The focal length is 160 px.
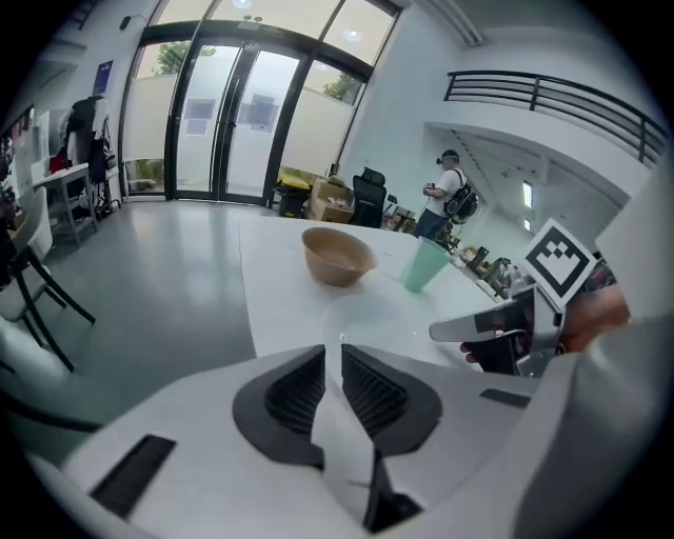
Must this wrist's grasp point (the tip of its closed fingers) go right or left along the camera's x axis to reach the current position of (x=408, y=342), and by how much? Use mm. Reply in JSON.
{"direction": "right", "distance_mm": 87}

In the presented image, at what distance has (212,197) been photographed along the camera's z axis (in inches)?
77.35

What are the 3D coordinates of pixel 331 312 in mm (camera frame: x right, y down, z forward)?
(-6, 54, 193)

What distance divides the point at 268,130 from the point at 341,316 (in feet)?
8.919

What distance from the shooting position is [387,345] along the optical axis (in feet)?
0.582

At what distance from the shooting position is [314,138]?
2022 mm

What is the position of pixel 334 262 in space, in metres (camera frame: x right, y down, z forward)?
(-0.003, -0.010, 0.276)

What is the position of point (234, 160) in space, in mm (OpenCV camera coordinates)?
(-1479, -1574, 1816)

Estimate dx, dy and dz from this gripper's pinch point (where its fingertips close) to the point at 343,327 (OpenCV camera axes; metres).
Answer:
(0.001, 0.016, 0.070)

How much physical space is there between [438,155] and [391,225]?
2.120 m

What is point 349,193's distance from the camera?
7.166 ft

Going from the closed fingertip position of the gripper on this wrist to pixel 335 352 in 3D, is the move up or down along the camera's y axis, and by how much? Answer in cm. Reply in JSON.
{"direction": "down", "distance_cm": 3.3}

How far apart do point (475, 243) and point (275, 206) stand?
6.644 m

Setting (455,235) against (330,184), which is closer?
(330,184)

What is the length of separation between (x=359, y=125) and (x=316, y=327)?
2773mm

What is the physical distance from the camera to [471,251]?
4684mm

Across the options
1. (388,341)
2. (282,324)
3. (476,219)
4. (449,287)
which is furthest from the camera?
(476,219)

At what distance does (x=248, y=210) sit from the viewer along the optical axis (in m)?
2.154

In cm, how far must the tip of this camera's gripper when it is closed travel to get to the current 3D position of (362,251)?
18.0

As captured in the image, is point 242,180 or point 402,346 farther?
point 242,180

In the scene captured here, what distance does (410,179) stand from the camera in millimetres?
2650

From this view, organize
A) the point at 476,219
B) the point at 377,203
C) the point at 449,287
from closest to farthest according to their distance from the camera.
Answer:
the point at 449,287 < the point at 377,203 < the point at 476,219

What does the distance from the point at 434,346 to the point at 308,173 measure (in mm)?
2790

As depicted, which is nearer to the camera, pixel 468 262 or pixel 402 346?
pixel 402 346

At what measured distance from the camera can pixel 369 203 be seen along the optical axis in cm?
137.6

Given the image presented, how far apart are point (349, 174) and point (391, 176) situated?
0.808m

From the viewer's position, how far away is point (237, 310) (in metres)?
0.962
